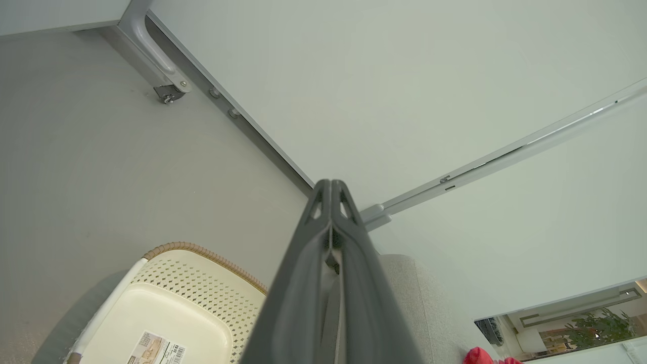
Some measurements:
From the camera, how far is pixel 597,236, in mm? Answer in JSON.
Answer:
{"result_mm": 921}
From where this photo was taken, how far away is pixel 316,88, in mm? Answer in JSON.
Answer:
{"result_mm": 713}
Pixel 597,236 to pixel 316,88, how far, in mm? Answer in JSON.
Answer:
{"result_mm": 1230}
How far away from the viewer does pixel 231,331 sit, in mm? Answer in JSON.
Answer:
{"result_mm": 497}
